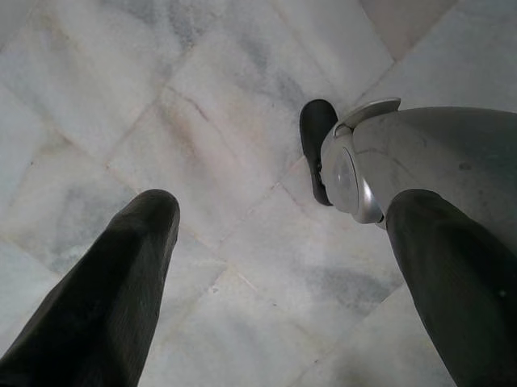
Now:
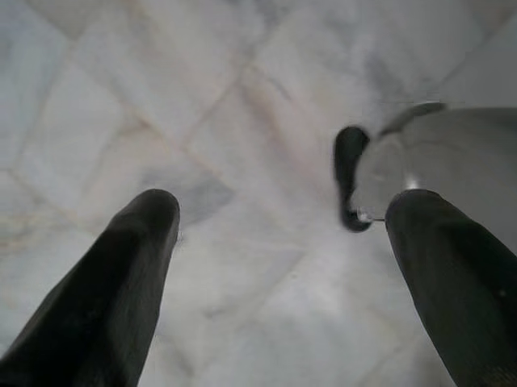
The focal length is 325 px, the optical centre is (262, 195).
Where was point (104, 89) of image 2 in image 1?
[26, 106]
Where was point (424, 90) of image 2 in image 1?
[336, 111]
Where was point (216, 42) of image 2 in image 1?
[133, 62]
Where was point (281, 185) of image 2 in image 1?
[201, 202]
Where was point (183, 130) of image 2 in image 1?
[105, 147]
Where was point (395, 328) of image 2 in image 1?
[315, 341]
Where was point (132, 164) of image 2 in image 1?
[56, 180]
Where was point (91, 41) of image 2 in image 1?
[11, 58]
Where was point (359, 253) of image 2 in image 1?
[279, 268]
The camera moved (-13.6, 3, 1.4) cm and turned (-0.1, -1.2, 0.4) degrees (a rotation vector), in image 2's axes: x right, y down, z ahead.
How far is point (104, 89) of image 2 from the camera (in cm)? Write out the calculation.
Match in image 1: (26, 106)
Lens distortion: too large to triangulate
Depth by eye ≈ 57.5 cm
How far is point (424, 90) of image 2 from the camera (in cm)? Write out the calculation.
Match in image 1: (336, 111)
Lens distortion: small
With the camera's turn undone = (336, 111) rotated by (0.1, 1.2, -0.4) degrees = (343, 109)
Disparity in x = 343 - 424 = -81 px
Pixels from centre = 343 - 262 = 81 px
Depth = (focal length × move right - pixels from centre × move ahead) / disparity = (325 × (-13.6) - 81 × 1.4) / (-81) = (-4420 - 113.4) / (-81) = -4533.4 / (-81) = 56.0 cm
